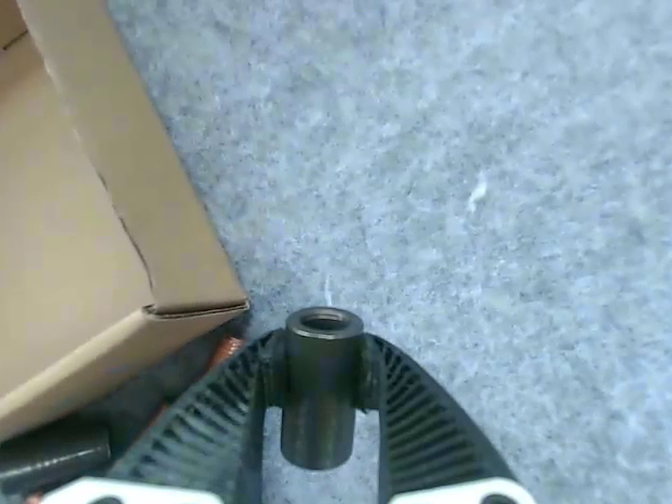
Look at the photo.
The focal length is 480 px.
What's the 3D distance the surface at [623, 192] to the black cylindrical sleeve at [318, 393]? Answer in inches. 4
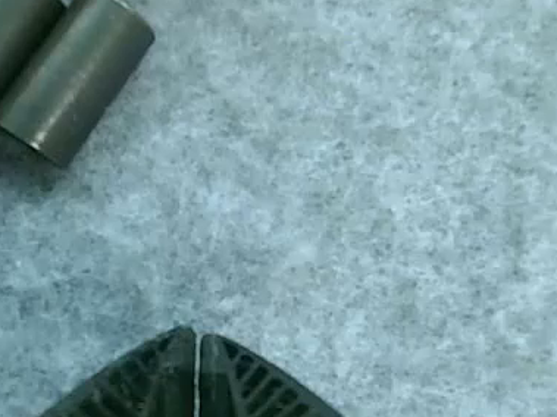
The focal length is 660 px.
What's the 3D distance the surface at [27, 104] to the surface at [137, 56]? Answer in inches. 1
